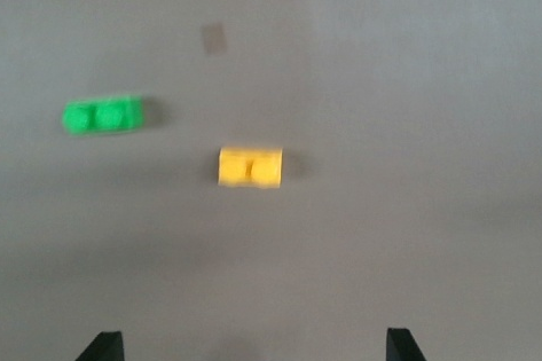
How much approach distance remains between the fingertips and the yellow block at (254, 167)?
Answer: 28.7 centimetres forward.
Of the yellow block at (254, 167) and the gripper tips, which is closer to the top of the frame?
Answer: The yellow block at (254, 167) is nearer the top of the frame than the gripper tips.
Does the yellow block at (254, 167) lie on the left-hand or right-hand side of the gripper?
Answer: Easy: left.
